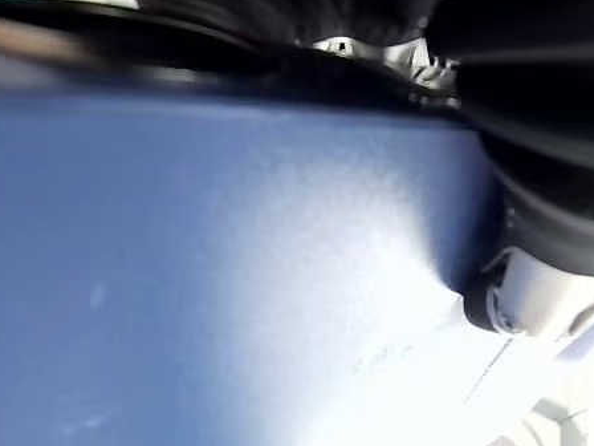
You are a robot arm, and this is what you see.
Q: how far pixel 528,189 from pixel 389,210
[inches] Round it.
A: The vector from pixel 528,189 to pixel 389,210 has a length of 1 inch.
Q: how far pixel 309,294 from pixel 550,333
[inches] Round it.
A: The vector from pixel 309,294 to pixel 550,333 has a length of 2 inches.
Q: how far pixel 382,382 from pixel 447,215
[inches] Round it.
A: The vector from pixel 382,382 to pixel 447,215 has a length of 2 inches.
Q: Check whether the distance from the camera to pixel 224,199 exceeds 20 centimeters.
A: no
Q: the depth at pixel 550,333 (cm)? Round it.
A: The distance from the camera to pixel 550,333 is 8 centimeters.
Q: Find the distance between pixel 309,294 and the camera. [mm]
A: The z-distance from the camera to pixel 309,294 is 80 millimeters.
